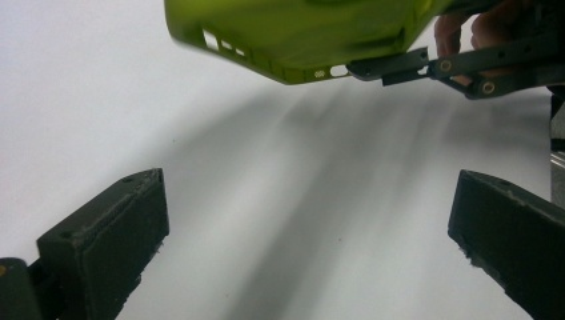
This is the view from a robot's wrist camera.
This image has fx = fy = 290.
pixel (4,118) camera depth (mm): 188
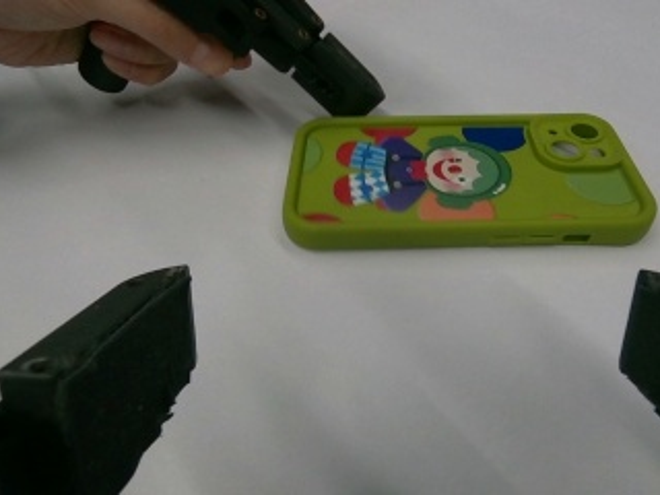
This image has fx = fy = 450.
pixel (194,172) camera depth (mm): 231
